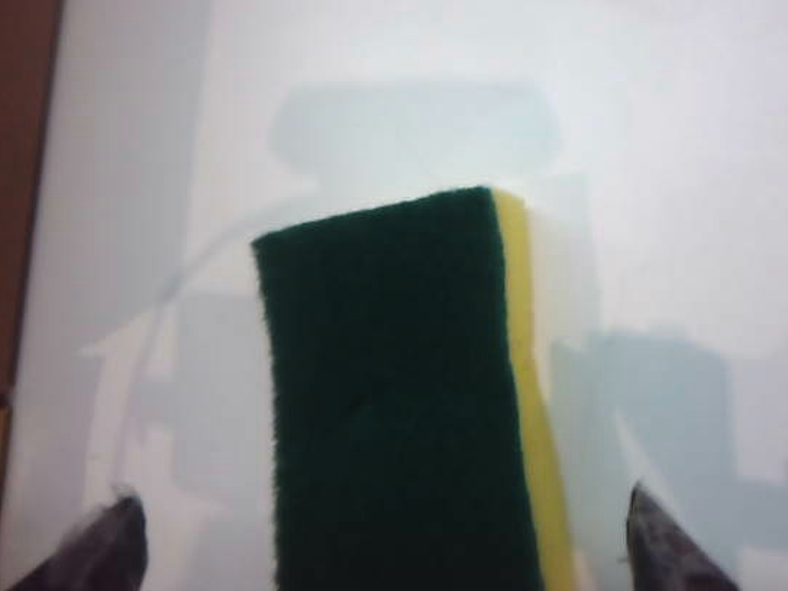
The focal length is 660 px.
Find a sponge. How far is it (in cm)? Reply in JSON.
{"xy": [417, 481], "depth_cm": 15.7}
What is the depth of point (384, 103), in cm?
20.5
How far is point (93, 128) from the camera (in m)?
0.255
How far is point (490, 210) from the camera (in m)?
0.156
